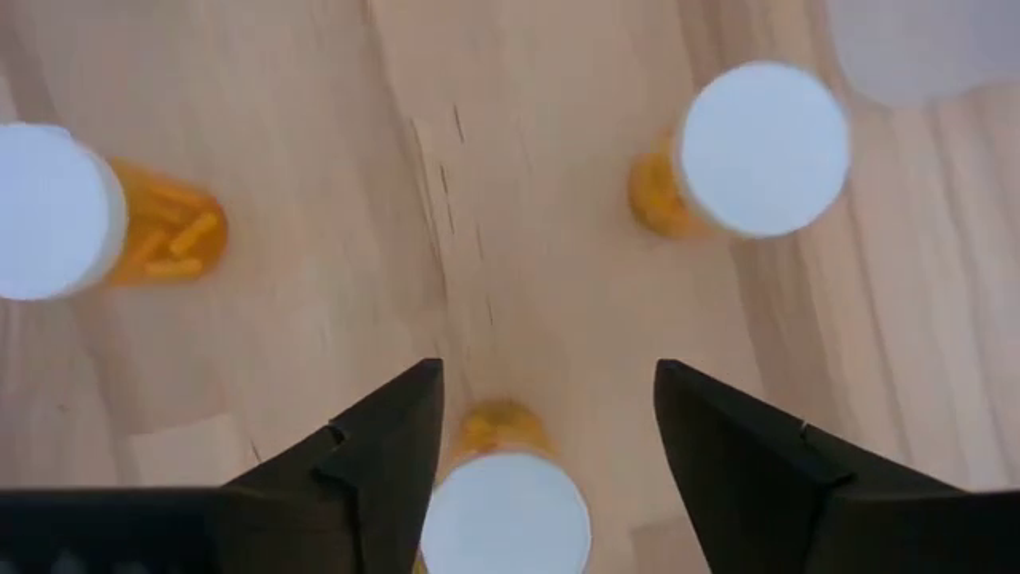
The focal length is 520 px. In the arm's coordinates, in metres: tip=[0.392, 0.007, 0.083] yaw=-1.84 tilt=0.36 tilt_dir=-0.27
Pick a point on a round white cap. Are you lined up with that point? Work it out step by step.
Round white cap: at (507, 526)
Spot straight below the gripper: (533, 337)
Error right in the image: about -0.010 m
Error up in the image: about -0.044 m
Image right, in the arm's axes = (cos(yaw), sin(yaw)) = (cos(-1.84), sin(-1.84)) = (-0.266, -0.964)
Image up, in the arm's axes = (-sin(yaw), cos(yaw)) = (0.964, -0.266)
Move = error right * image right + error up * image up = -0.010 * (-0.266, -0.964) + (-0.044) * (0.964, -0.266) = (-0.040, 0.021) m
New position = tip + move = (0.392, 0.007) + (-0.040, 0.021) = (0.352, 0.028) m
Length of the move = sqrt((-0.040)^2 + 0.021^2) = 0.045 m
Lined up (within 0.02 m)? 0.045 >= 0.02, so no
